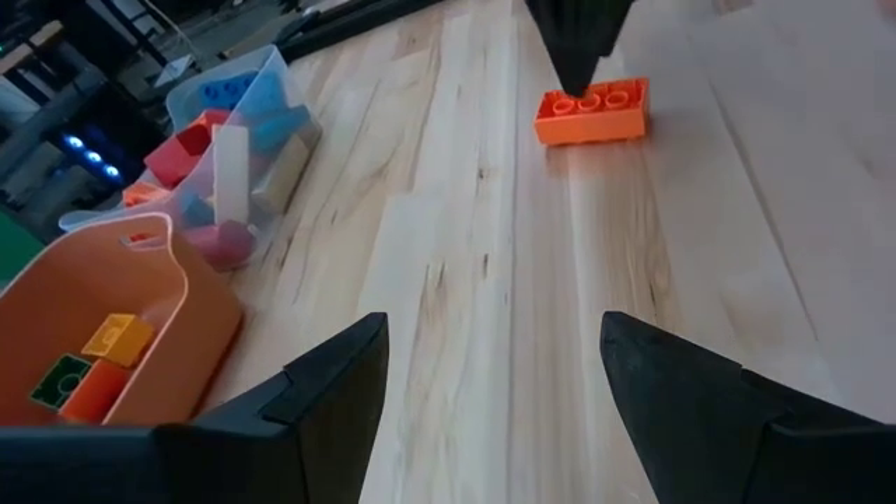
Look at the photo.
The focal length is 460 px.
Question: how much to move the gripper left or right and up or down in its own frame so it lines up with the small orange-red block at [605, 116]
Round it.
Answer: Right: 8cm, up: 4cm.

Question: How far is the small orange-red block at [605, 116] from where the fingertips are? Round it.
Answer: 20cm.

